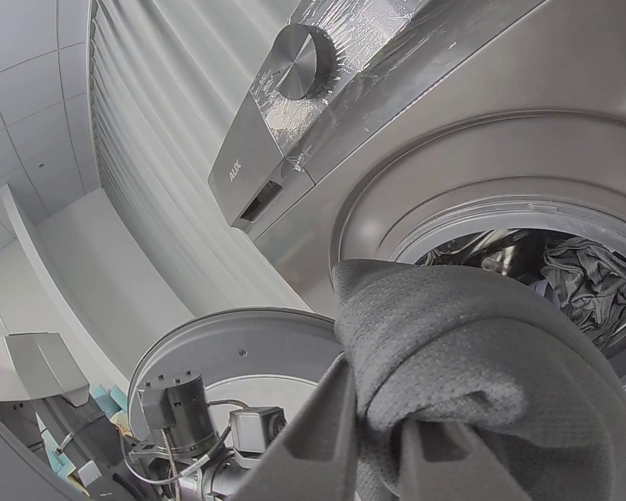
Tell me the distance from the camera to the surface at (454,10). Give it in cm.
Answer:
approx. 10.8 centimeters
Tell me the distance from the camera to the surface at (477,147). Give it in cm.
Answer:
approx. 16.1 centimeters
Tell me the distance from the camera to the surface at (185,198). Give it in cm.
Answer:
approx. 176.0 centimeters
